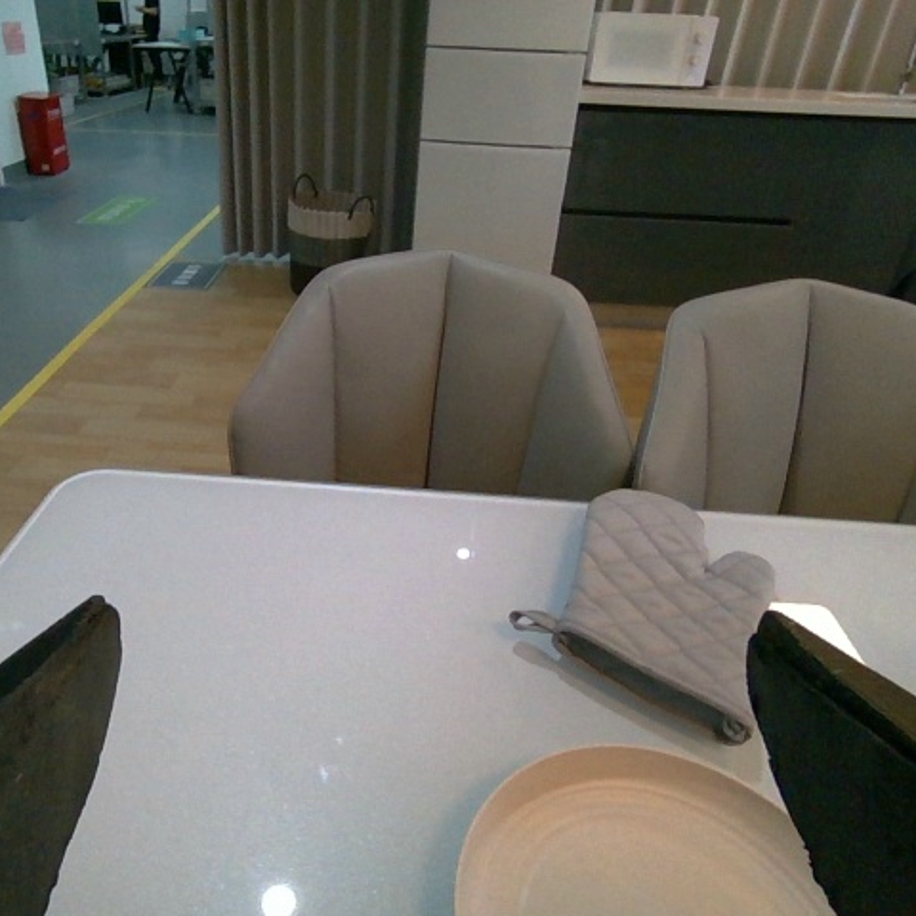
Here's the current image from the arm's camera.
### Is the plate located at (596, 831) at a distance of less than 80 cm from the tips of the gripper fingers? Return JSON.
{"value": true}

